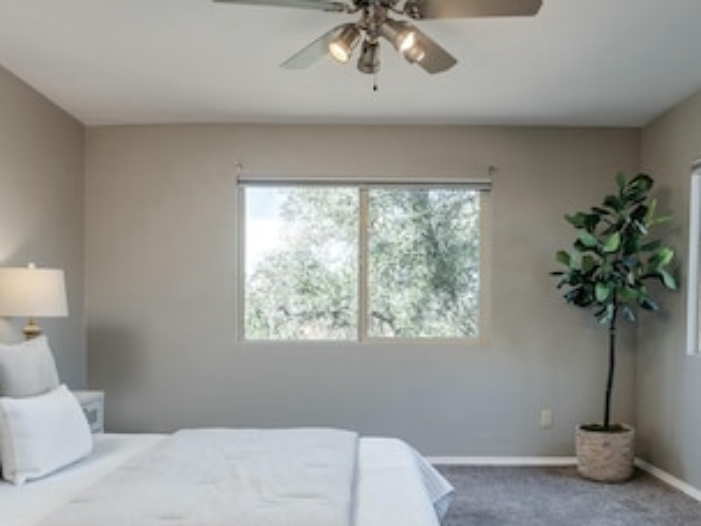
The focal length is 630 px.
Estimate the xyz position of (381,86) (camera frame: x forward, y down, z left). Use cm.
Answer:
(380, -102, -19)

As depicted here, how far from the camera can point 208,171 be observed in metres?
4.64

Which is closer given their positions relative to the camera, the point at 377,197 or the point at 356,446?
the point at 356,446

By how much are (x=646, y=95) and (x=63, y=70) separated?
3.43 metres

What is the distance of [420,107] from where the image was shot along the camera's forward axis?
4188 millimetres

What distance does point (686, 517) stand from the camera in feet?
10.5

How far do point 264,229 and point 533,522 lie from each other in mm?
2732

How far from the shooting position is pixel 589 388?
4414mm

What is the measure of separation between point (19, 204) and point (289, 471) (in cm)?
263

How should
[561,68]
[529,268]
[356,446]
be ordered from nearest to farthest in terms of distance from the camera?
1. [356,446]
2. [561,68]
3. [529,268]

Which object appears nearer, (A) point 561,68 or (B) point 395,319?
(A) point 561,68

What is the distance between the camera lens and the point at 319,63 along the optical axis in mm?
3478

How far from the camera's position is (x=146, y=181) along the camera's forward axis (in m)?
4.67

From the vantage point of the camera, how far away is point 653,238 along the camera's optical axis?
4.25 m

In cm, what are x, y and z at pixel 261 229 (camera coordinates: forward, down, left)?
(468, -22, 64)

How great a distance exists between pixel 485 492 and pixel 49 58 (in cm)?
346

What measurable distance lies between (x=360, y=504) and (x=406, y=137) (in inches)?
126

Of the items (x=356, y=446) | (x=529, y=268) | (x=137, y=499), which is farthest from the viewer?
(x=529, y=268)

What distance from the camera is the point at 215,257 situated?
461cm

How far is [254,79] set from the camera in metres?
3.74

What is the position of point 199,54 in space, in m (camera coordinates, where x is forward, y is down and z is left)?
(3.40, -1.06, 0.77)

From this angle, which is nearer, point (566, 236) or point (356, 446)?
point (356, 446)

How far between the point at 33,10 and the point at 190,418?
8.99 feet
